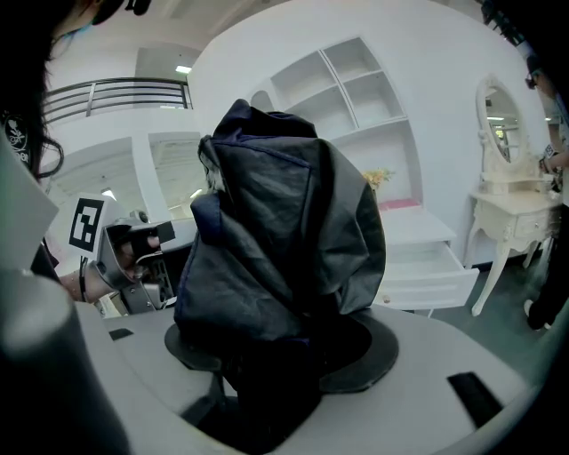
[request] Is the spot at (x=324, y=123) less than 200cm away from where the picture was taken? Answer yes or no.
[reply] yes
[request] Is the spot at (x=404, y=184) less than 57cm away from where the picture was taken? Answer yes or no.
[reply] no
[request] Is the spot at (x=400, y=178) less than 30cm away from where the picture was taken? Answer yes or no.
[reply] no
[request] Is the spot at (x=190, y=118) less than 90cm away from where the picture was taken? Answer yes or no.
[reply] no
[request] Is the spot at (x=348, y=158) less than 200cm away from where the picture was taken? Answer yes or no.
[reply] yes
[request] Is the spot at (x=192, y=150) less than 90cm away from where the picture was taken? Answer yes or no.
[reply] no
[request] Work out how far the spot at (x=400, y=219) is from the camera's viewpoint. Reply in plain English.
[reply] It's 57.5cm away.
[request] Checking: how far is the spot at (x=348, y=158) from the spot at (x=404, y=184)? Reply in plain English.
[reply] Just about 45.6cm.
